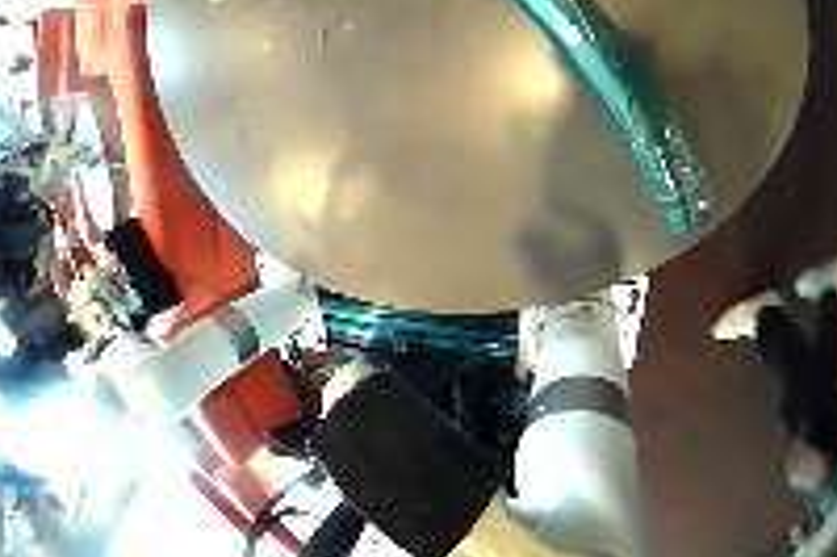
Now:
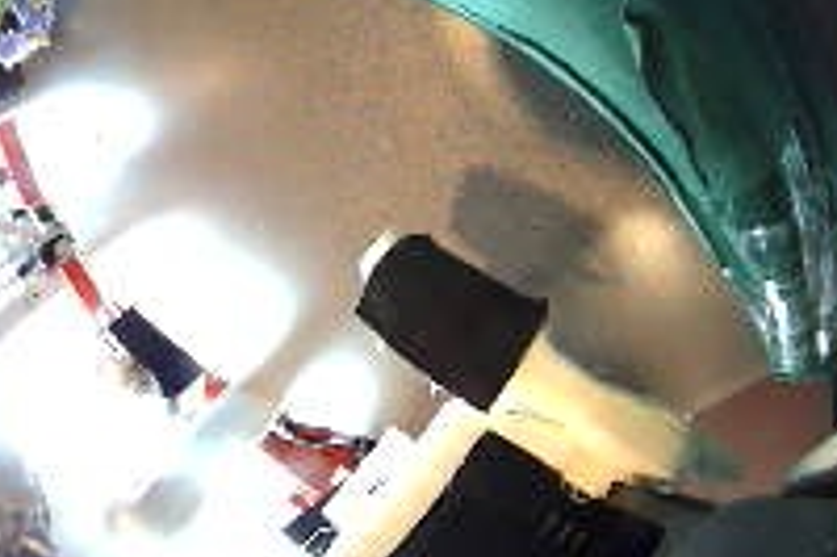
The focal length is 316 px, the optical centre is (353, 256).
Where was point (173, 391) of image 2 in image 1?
[150, 308]
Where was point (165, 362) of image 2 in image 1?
[150, 279]
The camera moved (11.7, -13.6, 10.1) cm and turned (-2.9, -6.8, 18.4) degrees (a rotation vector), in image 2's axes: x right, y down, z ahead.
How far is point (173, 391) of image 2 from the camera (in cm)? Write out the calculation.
Same point in image 1: (150, 308)
Lens distortion: too large to triangulate
Depth by eye ≈ 90.6 cm
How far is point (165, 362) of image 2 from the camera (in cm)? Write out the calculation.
Same point in image 1: (150, 279)
Lens distortion: too large to triangulate
Depth by eye ≈ 95.4 cm
